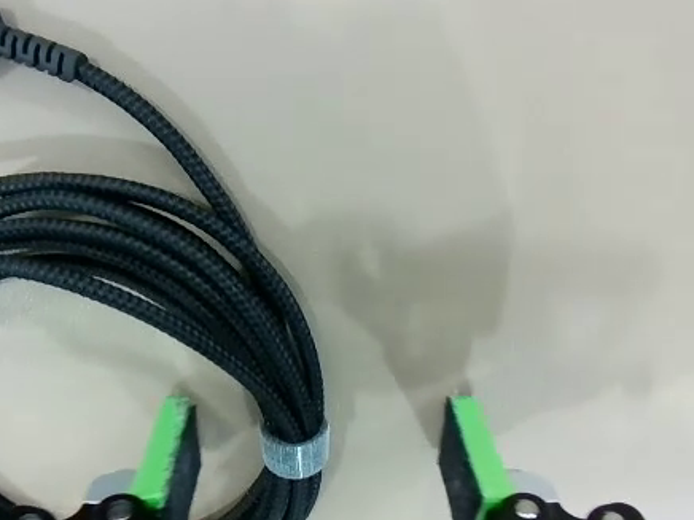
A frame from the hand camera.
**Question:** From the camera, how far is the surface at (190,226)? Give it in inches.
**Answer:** 5.0

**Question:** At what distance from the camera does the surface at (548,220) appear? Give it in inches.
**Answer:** 5.2

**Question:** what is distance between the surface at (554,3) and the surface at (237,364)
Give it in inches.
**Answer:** 4.2

